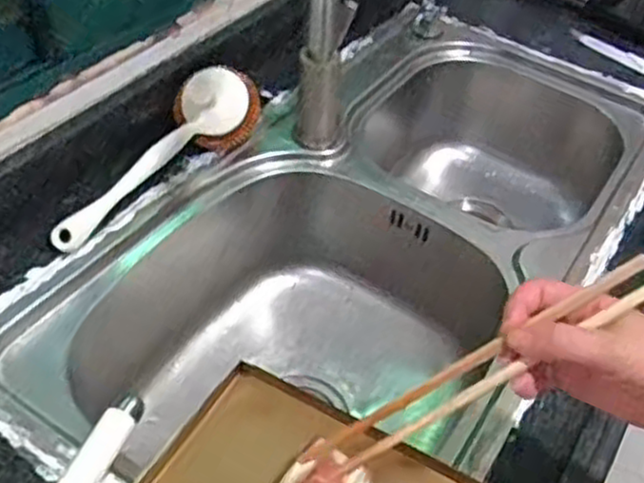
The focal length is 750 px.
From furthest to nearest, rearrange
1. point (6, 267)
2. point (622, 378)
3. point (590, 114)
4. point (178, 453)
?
point (590, 114)
point (6, 267)
point (178, 453)
point (622, 378)

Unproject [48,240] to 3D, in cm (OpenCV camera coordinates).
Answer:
(-23.2, -0.2, 66.1)

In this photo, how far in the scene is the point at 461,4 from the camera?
3.237ft

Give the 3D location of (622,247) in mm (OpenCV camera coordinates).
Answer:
(287, 6, 691)

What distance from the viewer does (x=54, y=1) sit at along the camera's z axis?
0.685 meters

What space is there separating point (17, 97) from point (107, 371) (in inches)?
10.51

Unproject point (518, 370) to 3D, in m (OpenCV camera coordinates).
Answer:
(0.114, 0.074, 0.428)

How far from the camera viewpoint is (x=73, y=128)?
0.704 metres

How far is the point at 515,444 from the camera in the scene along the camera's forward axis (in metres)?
0.552

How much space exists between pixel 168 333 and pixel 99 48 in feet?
0.936

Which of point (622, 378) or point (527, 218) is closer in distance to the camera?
point (622, 378)

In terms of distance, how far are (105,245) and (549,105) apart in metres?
0.556

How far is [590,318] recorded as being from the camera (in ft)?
1.414

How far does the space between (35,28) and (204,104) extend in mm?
161

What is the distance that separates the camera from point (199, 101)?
0.714 m

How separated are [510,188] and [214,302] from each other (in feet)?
1.375

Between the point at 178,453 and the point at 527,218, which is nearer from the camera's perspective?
the point at 178,453

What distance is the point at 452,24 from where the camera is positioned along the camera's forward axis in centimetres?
94.2

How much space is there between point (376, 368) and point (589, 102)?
16.22 inches

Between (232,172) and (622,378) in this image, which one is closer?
(622,378)

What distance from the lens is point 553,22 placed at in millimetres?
964

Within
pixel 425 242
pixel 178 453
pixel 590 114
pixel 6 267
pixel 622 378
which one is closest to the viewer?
pixel 622 378

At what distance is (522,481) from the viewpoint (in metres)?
0.539
